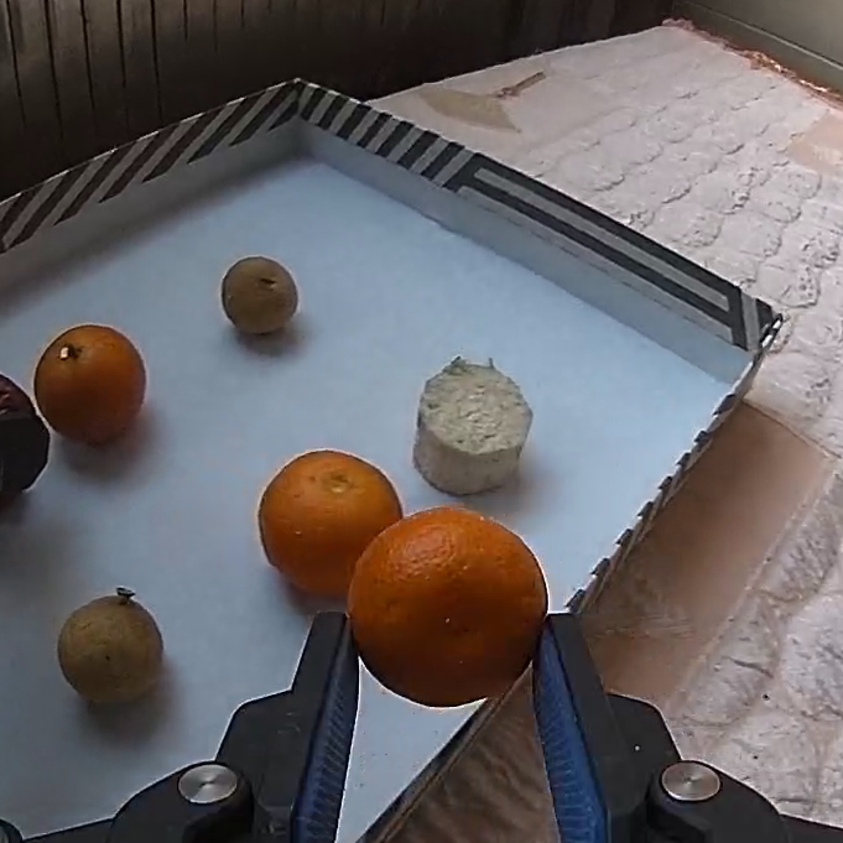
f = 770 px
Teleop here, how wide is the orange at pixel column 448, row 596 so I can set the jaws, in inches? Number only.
1.2

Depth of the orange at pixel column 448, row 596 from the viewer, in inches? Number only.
4.3

